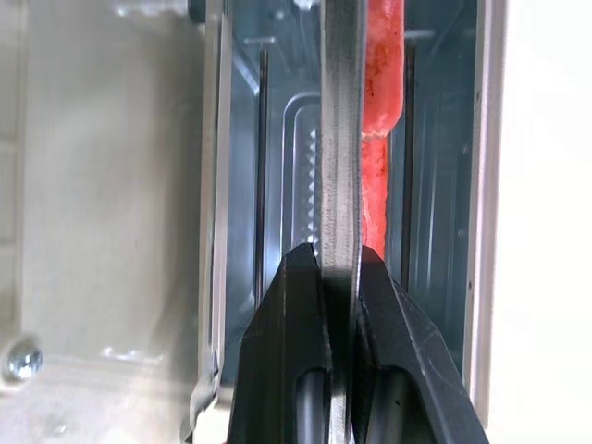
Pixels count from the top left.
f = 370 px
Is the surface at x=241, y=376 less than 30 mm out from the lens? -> No.
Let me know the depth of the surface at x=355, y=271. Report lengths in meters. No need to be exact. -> 0.07 m.
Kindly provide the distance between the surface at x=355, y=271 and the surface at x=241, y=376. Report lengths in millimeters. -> 26 mm.
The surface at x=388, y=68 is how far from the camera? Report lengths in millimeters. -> 109 mm.
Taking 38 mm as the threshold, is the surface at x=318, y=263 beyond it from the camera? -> Yes.
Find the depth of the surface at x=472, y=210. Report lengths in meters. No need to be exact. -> 0.15 m.
